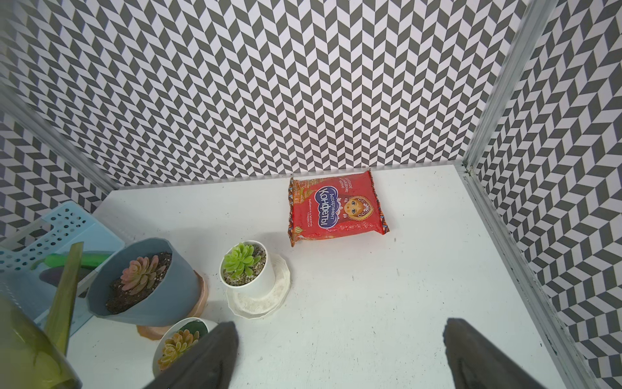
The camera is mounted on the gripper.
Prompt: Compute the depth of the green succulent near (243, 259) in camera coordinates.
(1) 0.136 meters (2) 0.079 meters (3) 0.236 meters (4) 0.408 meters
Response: (4)

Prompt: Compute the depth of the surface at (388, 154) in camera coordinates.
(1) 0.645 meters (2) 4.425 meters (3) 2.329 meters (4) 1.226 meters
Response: (1)

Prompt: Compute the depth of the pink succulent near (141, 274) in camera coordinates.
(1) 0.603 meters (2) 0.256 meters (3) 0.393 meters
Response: (3)

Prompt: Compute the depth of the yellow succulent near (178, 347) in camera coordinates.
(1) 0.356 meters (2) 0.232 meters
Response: (1)

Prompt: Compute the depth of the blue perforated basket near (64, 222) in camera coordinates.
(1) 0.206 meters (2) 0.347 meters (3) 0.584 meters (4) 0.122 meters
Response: (3)

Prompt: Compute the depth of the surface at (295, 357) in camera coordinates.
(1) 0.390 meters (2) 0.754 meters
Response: (1)

